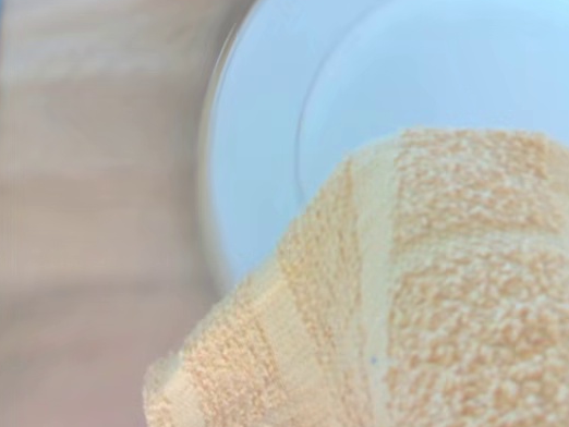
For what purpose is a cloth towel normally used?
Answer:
Drying or wiping things
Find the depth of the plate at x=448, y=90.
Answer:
about 29.8 centimetres
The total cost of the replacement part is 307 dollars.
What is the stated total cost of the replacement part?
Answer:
The stated total cost of the replacement part is 307 dollars.
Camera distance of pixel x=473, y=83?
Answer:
about 29.9 centimetres
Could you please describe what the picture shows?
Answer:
The picture shows a pale yellow, textured towel partly covering a round white plate on a blurred, light brown surface.
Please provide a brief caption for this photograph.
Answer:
Yellow towel over a white plate
